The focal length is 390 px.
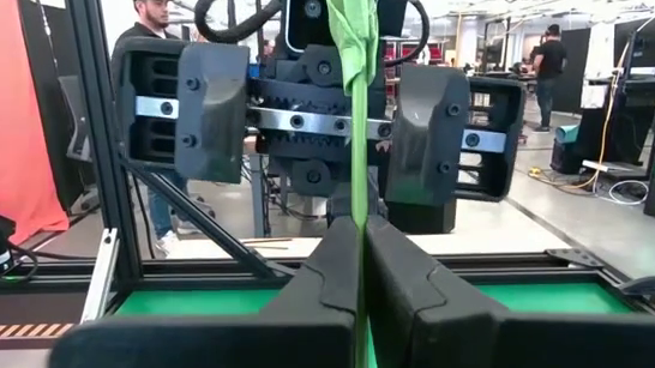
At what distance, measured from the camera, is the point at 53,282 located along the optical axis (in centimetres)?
59.7

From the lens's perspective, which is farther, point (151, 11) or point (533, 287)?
point (151, 11)

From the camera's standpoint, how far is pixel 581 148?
3.629 meters

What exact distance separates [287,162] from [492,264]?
21.50 inches

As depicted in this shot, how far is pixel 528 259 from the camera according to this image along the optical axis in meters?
0.638

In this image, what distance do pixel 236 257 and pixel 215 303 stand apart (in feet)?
0.237

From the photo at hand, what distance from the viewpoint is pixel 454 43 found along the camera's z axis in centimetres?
475.7

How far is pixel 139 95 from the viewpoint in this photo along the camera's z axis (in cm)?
17.1

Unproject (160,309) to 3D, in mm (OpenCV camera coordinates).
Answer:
(-239, 179, 549)

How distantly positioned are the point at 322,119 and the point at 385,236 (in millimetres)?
95

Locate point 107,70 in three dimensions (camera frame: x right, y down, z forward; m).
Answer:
(-0.302, -0.156, 0.516)

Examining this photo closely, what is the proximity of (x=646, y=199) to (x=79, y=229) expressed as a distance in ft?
14.119

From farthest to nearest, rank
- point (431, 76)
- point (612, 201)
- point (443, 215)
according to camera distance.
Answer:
point (612, 201), point (443, 215), point (431, 76)

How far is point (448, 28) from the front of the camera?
4.743 metres

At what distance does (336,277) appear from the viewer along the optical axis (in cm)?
7.1

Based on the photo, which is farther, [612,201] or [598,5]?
[598,5]

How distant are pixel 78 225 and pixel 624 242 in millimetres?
3875

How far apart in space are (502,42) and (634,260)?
318.3 cm

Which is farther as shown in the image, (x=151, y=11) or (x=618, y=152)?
(x=618, y=152)

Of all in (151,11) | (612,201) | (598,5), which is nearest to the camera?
(151,11)

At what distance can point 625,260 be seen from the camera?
2.310 meters

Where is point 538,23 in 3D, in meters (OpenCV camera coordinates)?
(2.454, -1.878, 4.547)

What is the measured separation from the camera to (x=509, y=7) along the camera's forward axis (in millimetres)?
4573
